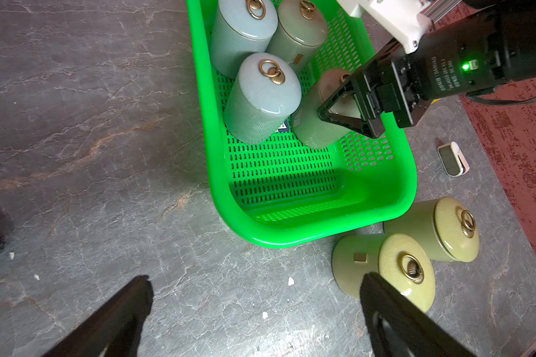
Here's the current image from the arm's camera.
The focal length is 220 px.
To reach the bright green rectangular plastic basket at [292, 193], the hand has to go right.
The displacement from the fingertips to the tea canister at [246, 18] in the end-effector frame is 1.1 centimetres left, 11.3 centimetres up and 24.4 centimetres forward.
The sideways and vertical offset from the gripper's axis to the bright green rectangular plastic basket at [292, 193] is 5.3 centimetres right and 9.6 centimetres down.
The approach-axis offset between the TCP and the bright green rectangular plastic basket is 20.1 centimetres.
